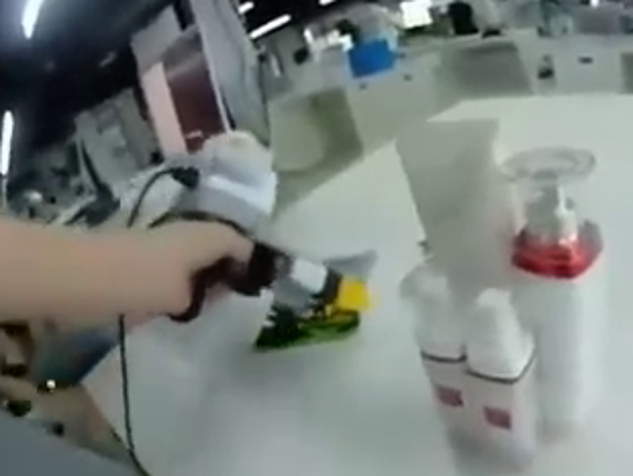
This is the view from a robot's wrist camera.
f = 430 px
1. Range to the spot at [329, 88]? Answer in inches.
128.1 inches.
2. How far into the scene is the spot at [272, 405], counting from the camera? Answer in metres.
The depth is 0.350 metres.
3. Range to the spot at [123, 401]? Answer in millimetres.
Close to 459 millimetres.
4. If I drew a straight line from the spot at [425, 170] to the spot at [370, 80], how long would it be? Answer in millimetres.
Straight line: 2891 millimetres.
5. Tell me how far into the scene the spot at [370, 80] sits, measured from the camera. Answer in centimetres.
I'd estimate 288.4 centimetres.
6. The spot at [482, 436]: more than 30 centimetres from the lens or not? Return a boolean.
false
